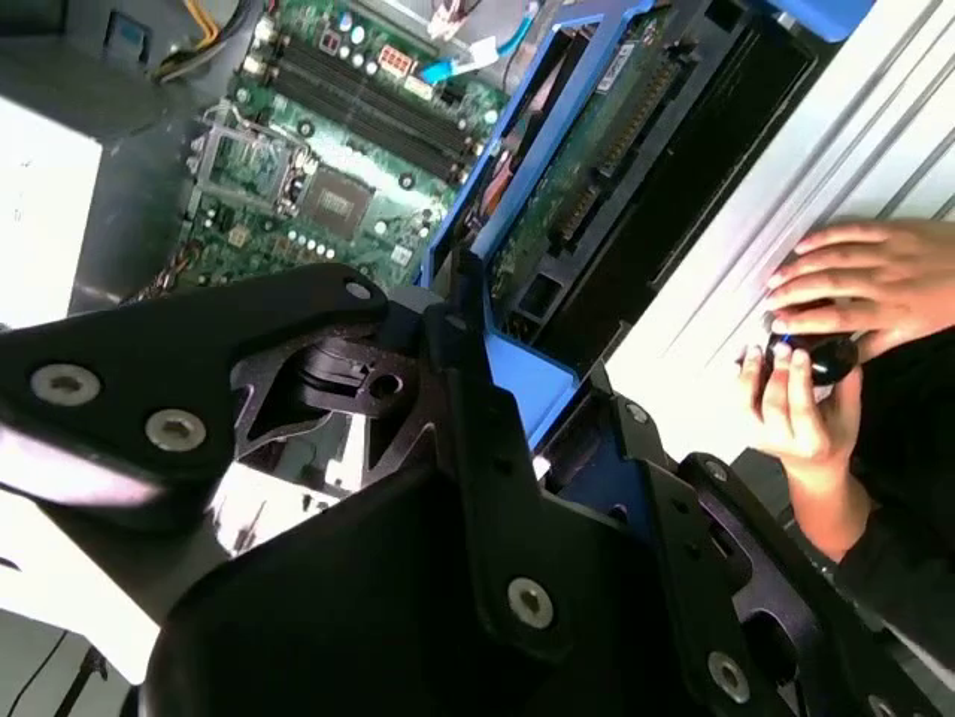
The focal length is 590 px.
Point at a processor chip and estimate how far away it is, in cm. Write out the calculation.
Location: (336, 202)
Opposite edges: (310, 189), (363, 216)
Apparent span = √((363 - 310)² + (216 - 189)²) = 59 px
Real span ≈ 4.1 cm
Distance from the camera = focal length · real span / apparent span = 590 · 4.1 / 59 = 41.0 cm
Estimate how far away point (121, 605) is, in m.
0.061
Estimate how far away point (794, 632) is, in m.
0.091
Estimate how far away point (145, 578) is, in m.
0.062
